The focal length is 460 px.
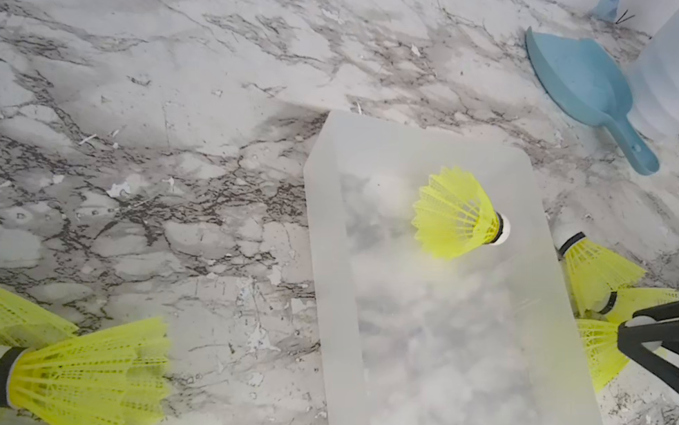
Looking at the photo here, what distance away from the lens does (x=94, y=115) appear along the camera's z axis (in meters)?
0.307

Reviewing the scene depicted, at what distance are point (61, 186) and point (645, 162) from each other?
526mm

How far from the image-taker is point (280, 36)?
0.399m

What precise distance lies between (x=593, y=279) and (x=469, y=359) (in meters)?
0.138

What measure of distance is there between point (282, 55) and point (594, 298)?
1.034 feet

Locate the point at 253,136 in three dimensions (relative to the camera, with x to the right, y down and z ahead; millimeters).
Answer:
(-58, -47, 344)

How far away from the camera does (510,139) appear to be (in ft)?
1.503

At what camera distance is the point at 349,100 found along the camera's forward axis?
0.397 metres

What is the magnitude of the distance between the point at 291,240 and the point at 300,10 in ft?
0.664

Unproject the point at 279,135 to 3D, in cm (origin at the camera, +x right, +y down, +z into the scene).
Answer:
(-4.1, -4.9, 35.3)

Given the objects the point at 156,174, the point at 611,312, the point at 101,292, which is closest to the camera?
the point at 101,292

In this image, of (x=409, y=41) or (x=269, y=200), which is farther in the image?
(x=409, y=41)

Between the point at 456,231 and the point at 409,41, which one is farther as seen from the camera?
the point at 409,41

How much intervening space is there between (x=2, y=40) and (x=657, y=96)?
607 mm

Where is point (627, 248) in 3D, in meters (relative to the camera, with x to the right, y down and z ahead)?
(0.300, 0.035, 0.456)

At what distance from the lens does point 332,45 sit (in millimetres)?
418

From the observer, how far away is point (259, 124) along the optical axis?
0.350 m

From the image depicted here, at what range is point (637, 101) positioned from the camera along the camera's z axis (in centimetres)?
54.9

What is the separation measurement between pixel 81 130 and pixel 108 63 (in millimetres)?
52

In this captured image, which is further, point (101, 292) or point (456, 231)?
point (456, 231)

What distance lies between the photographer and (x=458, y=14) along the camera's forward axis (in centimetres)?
51.5

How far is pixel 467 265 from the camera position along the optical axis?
36.4 cm

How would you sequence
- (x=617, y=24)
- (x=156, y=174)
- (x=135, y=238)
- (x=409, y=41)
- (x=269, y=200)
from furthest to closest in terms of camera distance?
(x=617, y=24)
(x=409, y=41)
(x=269, y=200)
(x=156, y=174)
(x=135, y=238)
